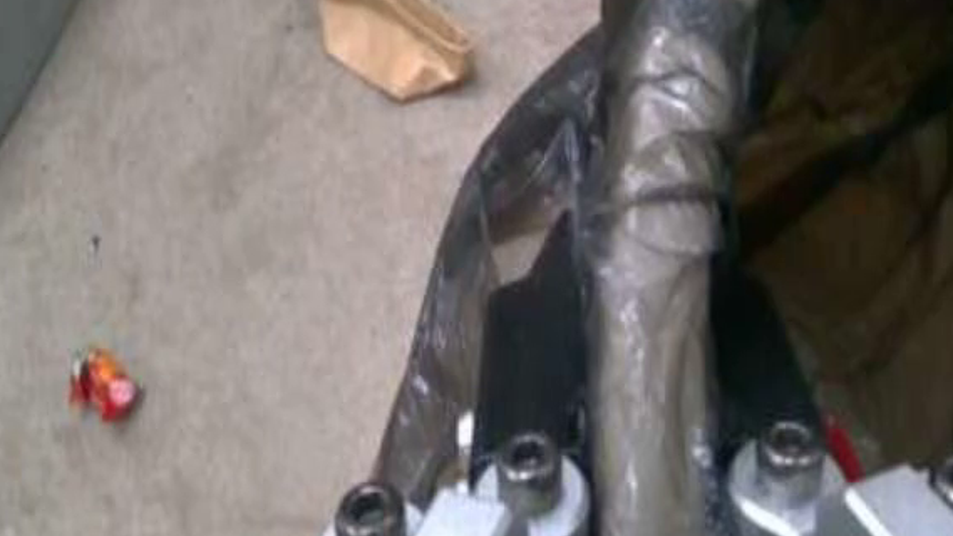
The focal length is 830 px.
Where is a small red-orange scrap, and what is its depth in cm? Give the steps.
Position in the image: (104, 382)
Opposite edges: (72, 370), (136, 402)
Apparent span = √((136 − 72)² + (402 − 370)²) = 72 px
Physical span ≈ 5.8 cm
Depth = focal length × physical span / apparent span = 830 × 5.8 / 72 = 66.9 cm
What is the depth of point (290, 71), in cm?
82.2
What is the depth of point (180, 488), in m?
0.612
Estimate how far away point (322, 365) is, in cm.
65.6
